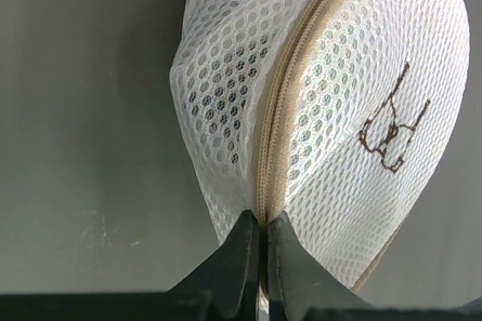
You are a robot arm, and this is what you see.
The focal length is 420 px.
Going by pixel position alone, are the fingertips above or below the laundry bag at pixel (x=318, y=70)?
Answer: below
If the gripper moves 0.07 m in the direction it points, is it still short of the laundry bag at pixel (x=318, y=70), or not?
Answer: nope
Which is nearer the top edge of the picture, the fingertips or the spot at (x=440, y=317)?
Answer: the fingertips
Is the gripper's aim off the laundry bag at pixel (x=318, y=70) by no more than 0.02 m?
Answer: nope
